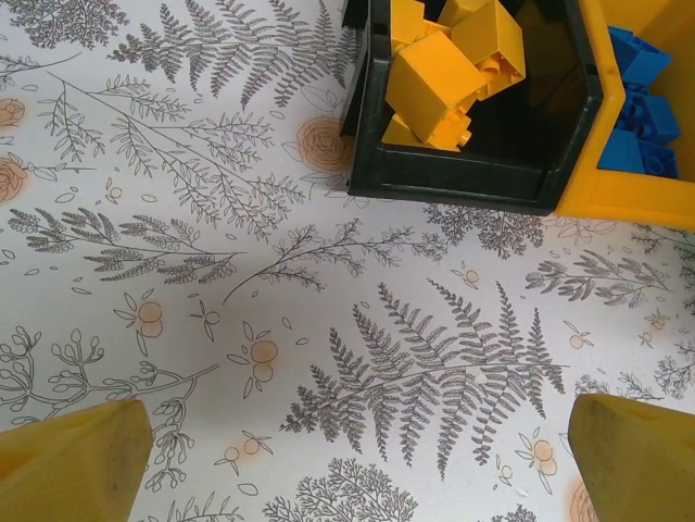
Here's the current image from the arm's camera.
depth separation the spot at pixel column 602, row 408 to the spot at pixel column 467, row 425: 13.6 cm
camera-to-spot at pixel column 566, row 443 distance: 22.7 cm
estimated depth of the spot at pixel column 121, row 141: 23.0 cm
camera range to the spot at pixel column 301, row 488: 19.3 cm
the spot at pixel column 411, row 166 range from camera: 21.7 cm
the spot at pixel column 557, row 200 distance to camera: 23.4 cm
